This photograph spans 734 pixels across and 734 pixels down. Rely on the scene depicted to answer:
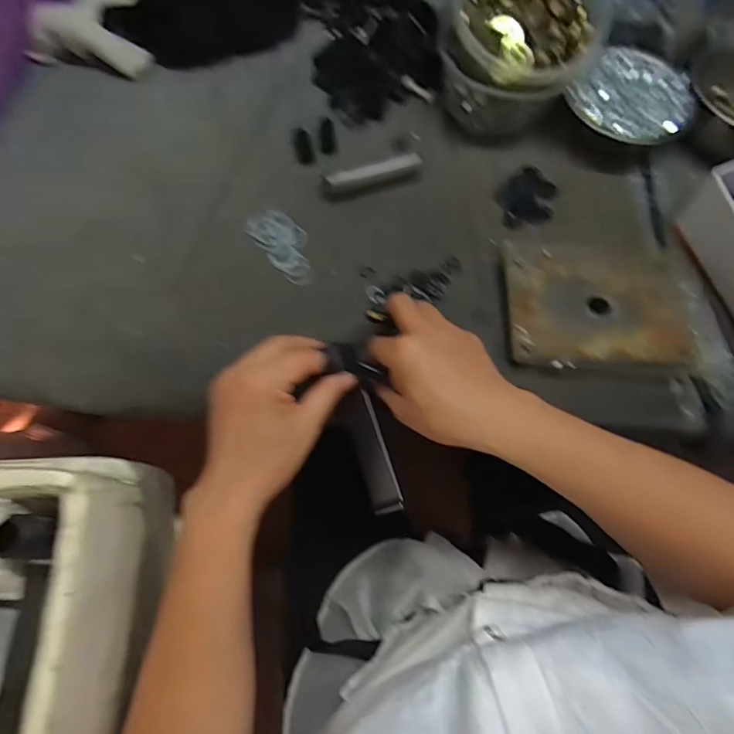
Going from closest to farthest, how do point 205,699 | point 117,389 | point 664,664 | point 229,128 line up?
point 664,664 < point 205,699 < point 117,389 < point 229,128

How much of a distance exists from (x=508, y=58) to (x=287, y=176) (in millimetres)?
225

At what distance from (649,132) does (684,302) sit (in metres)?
0.167

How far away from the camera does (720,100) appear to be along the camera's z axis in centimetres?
50.7

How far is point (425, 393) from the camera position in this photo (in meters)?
0.307

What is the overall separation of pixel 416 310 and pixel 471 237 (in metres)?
0.140

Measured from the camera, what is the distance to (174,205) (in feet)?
1.416

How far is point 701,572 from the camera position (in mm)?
265

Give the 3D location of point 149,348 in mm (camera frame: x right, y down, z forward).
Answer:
(-181, -16, 384)

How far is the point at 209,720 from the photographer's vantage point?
0.893ft

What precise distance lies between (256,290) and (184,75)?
27.6cm

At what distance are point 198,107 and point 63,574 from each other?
443 millimetres

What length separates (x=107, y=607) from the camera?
0.286 metres

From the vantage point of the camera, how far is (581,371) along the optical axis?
0.383m

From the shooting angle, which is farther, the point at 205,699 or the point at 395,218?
the point at 395,218

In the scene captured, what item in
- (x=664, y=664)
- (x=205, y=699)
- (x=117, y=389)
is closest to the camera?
(x=664, y=664)

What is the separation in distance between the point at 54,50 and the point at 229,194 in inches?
9.65

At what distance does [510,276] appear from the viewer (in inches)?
16.05

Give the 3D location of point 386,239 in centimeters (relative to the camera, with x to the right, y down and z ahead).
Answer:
(1.8, -11.9, 43.3)

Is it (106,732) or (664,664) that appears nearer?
(664,664)

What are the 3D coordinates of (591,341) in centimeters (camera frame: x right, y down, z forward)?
(18.6, -2.2, 38.4)

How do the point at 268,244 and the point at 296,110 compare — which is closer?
the point at 268,244

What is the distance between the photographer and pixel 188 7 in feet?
1.577
